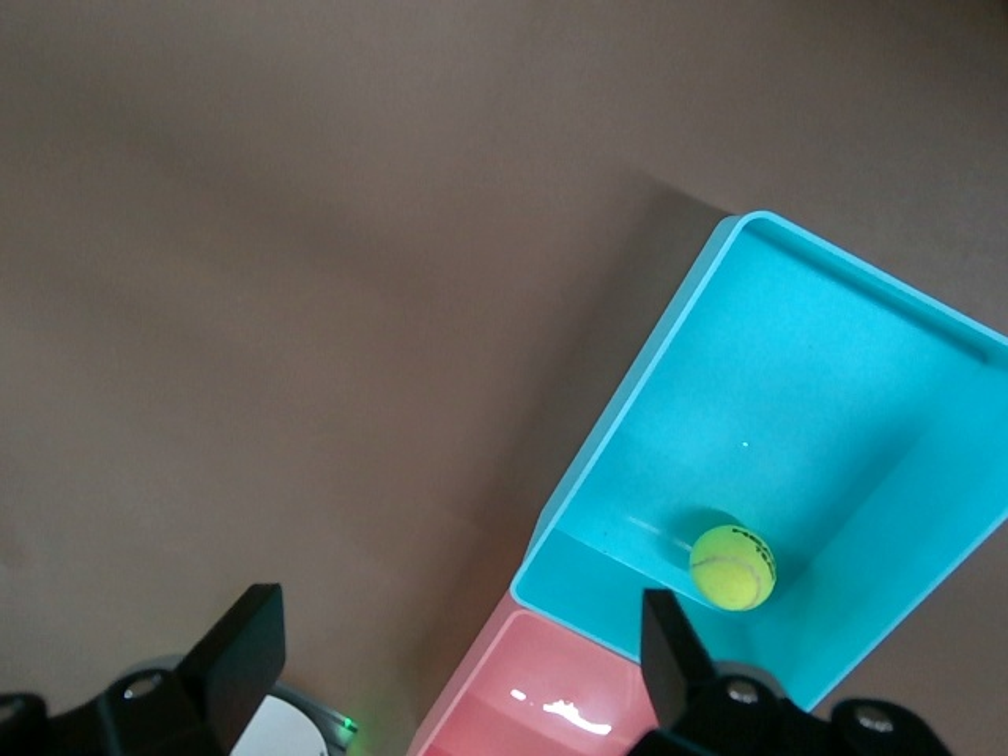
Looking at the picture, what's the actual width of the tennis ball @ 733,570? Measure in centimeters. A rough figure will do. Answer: 6
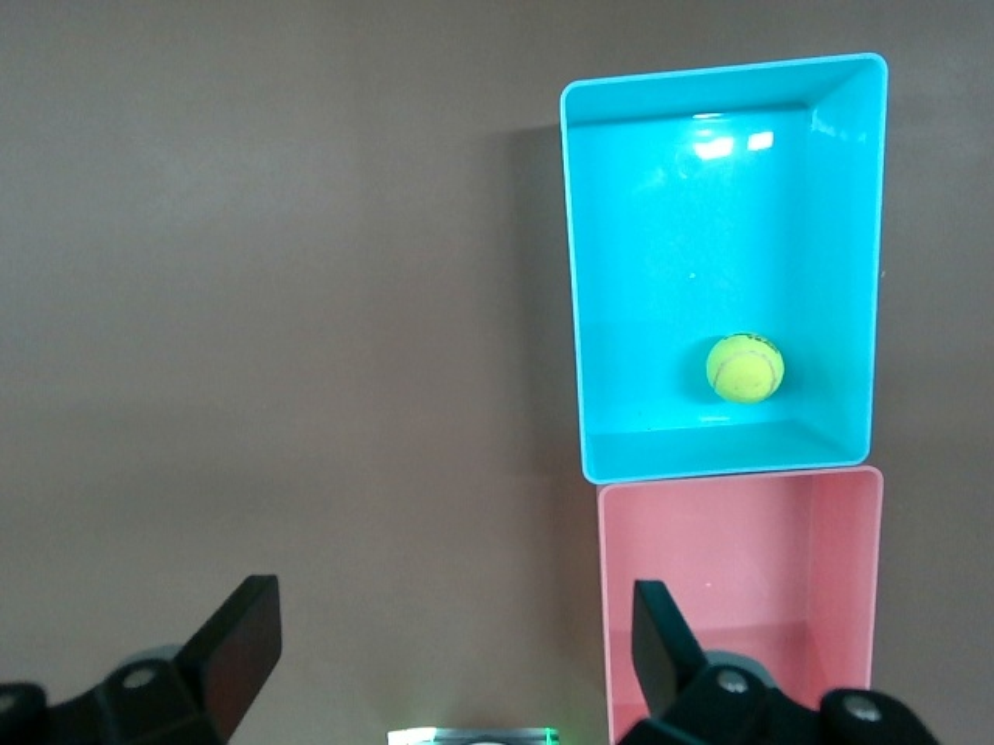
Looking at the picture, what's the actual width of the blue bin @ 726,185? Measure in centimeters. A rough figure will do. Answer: 25
